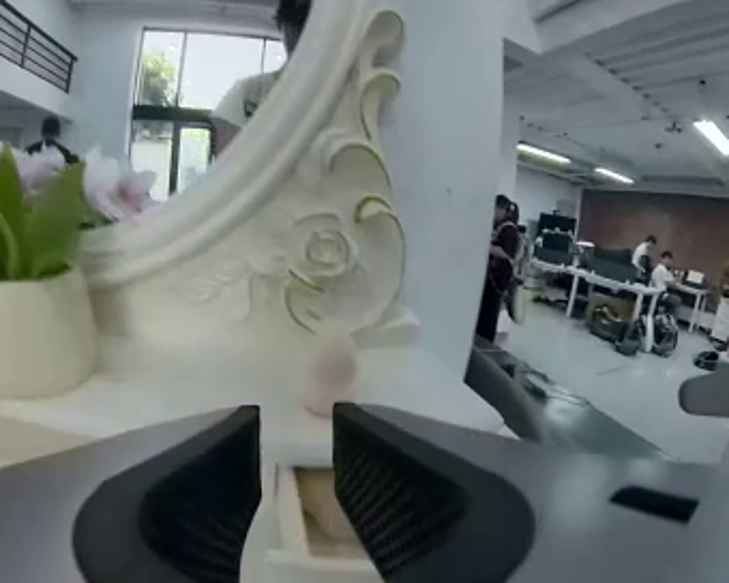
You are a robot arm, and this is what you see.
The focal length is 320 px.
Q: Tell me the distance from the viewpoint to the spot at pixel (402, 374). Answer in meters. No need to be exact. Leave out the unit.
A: 0.30
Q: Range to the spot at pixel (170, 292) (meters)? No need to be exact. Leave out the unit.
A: 0.25
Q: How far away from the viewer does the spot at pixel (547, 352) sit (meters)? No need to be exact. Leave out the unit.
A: 3.51
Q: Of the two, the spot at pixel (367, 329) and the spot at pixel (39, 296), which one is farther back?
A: spot at pixel (367, 329)
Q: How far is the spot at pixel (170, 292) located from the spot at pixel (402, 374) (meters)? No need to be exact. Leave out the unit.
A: 0.22
